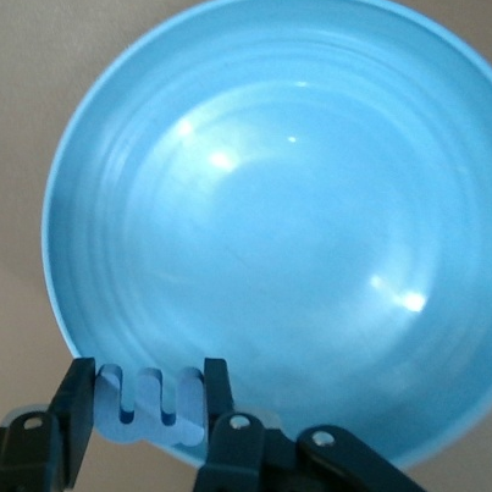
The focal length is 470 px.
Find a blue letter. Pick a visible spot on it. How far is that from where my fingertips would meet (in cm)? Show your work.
Where the fingertips would meet: pixel (147, 402), depth ≈ 16.4 cm
Blue letter: pixel (149, 401), depth ≈ 14.4 cm
Ahead = object depth - fingertip depth = 14.4 - 16.4 = -2.0 cm
Right of the fingertips ≈ 0.2 cm
Down from the fingertips ≈ -0.8 cm
Total distance = √(ahead² + right² + down²) = √((-2.0)² + 0.2² + (-0.8)²) = 2.2 cm
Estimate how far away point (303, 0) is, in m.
0.181
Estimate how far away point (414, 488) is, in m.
0.093
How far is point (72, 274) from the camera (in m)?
0.209
